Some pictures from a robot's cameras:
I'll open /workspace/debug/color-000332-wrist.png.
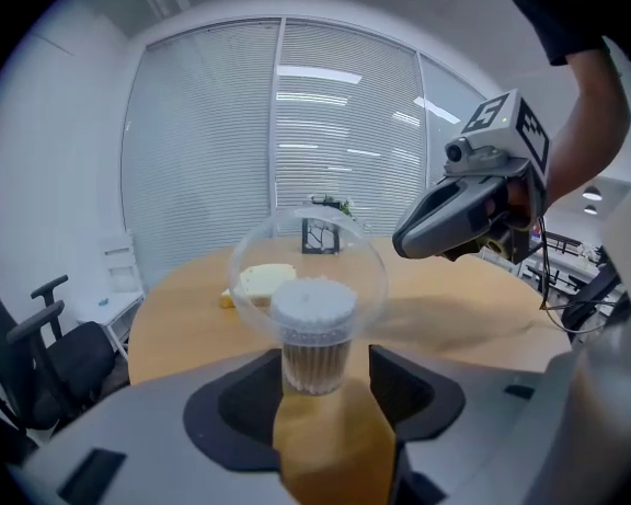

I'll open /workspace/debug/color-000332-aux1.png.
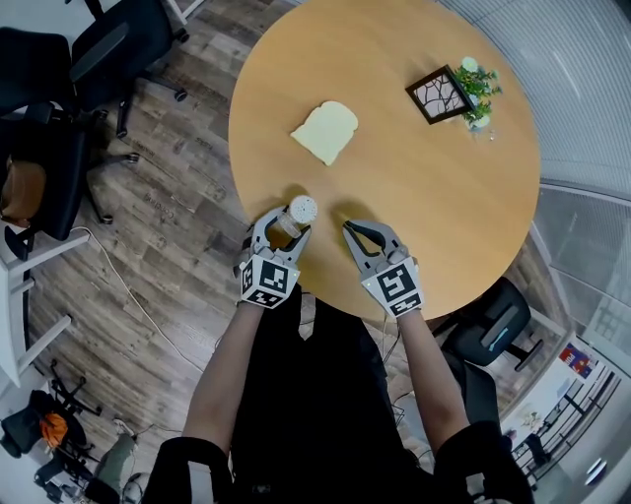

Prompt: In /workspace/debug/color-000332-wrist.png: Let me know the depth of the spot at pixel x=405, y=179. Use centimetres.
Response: 104.0

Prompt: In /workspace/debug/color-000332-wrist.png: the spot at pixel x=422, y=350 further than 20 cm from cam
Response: Nope.

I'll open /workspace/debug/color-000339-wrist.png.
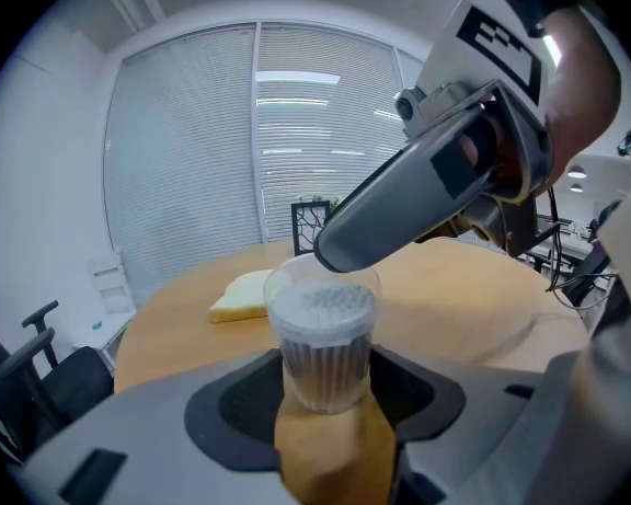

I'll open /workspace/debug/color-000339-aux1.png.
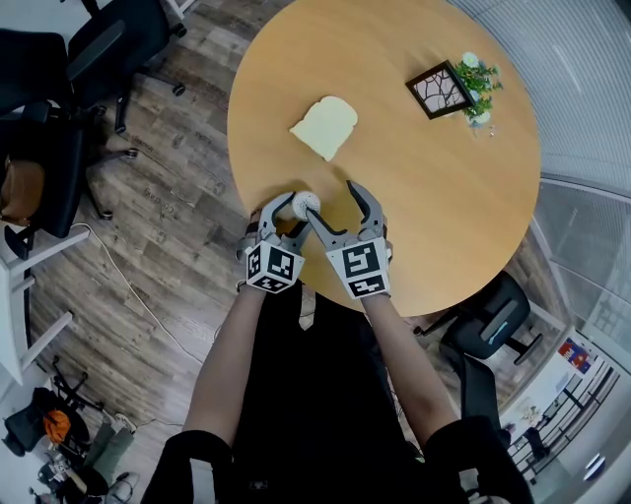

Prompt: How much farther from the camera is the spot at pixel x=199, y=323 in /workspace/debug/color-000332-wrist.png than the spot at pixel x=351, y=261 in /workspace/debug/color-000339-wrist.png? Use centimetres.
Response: 9.9

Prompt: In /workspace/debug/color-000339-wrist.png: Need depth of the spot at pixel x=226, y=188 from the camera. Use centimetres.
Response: 84.7

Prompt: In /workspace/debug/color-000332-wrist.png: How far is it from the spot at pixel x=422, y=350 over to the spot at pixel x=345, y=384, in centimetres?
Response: 8.5

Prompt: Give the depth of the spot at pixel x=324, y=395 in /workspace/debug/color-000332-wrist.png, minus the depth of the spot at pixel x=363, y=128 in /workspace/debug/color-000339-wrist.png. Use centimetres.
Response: -84.3

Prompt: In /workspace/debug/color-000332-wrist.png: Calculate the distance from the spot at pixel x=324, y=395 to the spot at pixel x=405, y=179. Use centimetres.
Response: 130.3

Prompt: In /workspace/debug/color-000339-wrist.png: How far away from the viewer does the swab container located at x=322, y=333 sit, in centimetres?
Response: 6.3

